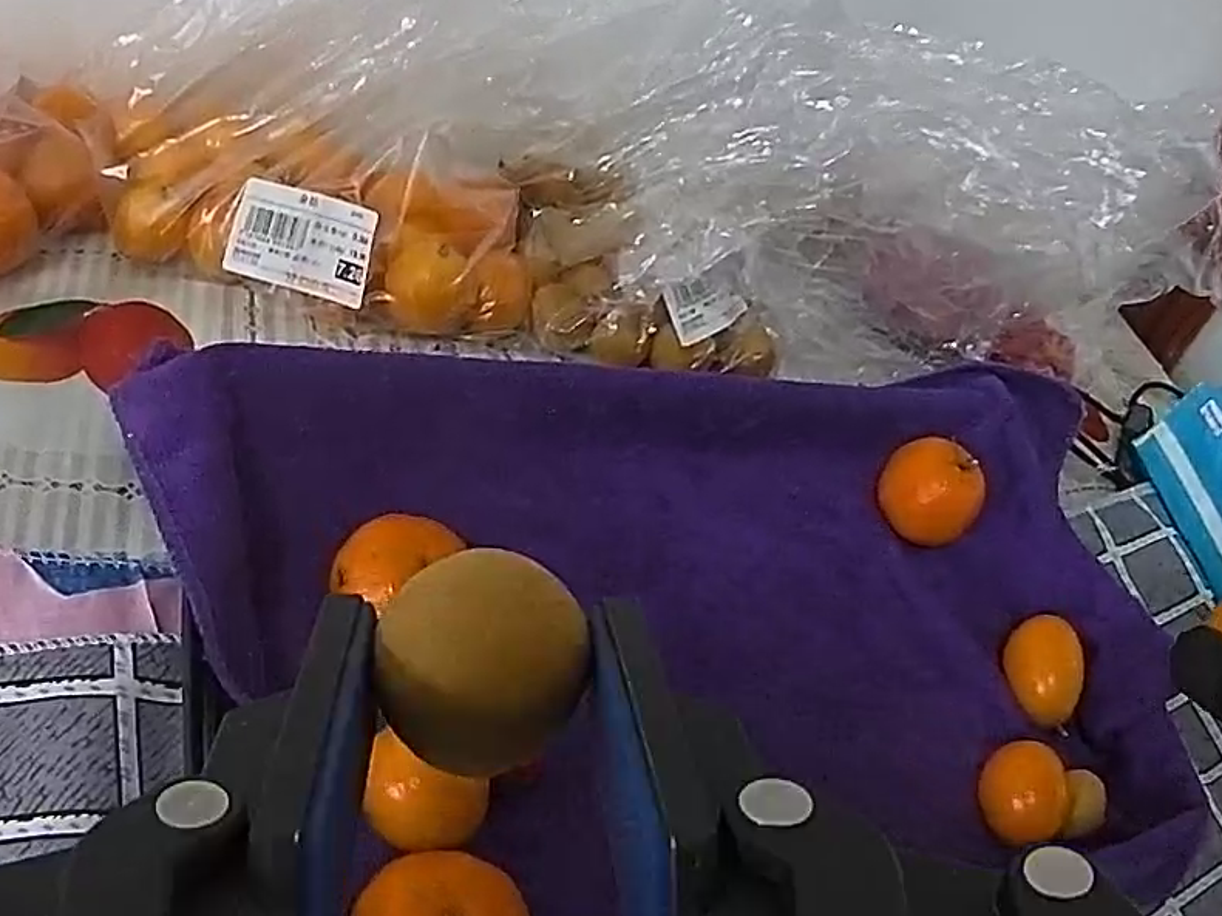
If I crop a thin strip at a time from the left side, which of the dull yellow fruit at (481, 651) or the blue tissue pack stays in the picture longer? the blue tissue pack
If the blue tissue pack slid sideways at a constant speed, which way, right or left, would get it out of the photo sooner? right
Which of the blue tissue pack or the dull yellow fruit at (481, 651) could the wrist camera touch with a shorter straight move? the dull yellow fruit
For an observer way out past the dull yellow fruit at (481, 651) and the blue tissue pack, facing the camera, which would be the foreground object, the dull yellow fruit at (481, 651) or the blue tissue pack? the blue tissue pack
